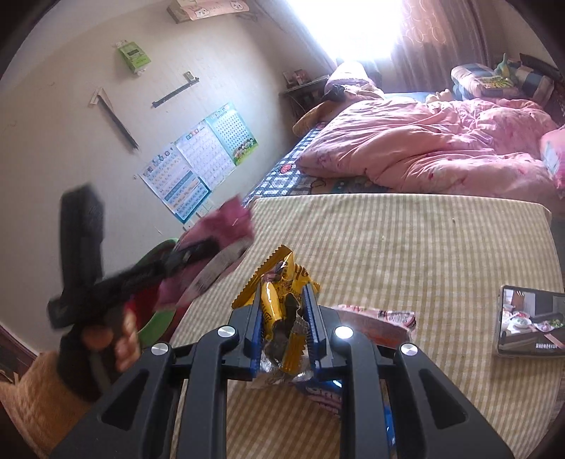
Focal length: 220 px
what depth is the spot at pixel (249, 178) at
215.2cm
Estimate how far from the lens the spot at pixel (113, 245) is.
122.9cm
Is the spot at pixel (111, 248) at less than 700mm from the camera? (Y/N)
N
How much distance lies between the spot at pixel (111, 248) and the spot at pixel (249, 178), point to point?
147.2cm
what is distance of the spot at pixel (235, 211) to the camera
14.9cm
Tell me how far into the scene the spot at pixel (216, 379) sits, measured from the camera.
5.1cm
